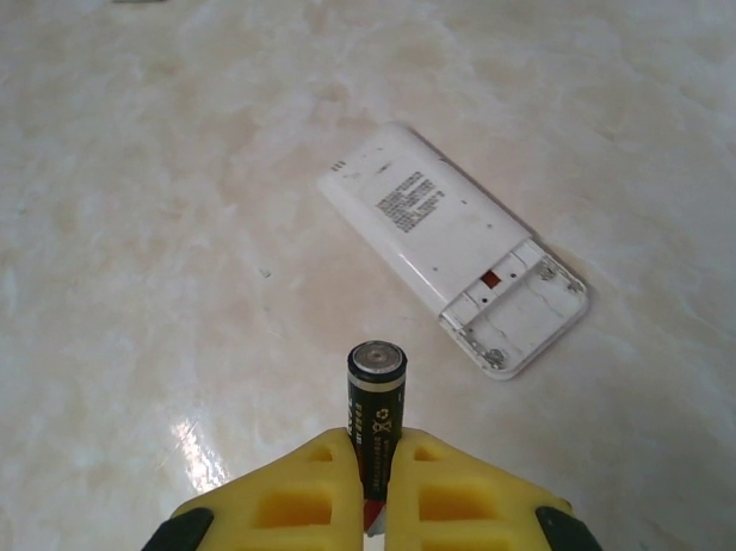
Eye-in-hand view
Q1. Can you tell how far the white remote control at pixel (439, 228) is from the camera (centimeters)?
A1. 20.2cm

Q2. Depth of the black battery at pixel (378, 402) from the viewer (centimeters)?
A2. 7.7cm

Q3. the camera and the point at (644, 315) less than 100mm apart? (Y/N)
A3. N

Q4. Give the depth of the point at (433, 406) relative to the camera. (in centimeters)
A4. 19.2cm

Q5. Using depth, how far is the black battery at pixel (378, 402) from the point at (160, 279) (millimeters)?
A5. 194mm

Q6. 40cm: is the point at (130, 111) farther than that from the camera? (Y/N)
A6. N

